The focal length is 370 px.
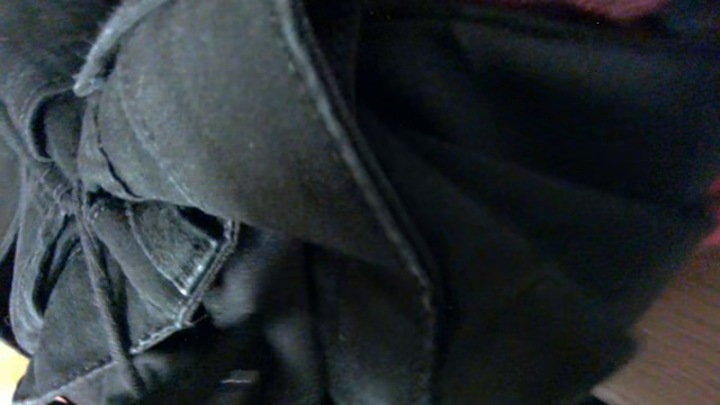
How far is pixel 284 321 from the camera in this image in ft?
0.304

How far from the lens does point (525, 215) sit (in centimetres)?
8.1

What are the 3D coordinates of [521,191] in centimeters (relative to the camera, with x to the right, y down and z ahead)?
(3.5, -0.3, 8.1)

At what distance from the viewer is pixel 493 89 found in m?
0.083

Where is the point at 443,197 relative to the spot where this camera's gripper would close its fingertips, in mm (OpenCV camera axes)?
(20, -35, -10)

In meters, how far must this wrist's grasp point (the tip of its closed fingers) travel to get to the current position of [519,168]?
0.057

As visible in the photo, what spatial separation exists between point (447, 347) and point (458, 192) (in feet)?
0.114

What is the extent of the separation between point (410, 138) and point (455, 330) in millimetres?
46

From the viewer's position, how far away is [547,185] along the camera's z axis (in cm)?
7.9

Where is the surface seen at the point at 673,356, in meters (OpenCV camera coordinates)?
(0.065, 0.032, 0.075)

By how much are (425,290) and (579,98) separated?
0.171 ft

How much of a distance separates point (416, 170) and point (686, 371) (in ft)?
0.227

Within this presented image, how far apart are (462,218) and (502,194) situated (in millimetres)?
10

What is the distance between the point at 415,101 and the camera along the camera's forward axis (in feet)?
0.290

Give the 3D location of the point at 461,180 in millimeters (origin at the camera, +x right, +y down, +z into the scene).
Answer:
(23, -5, 85)

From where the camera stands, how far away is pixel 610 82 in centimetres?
7.2

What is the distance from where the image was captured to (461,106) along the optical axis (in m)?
0.085

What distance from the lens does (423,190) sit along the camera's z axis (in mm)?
85

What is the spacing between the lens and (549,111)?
0.079 metres
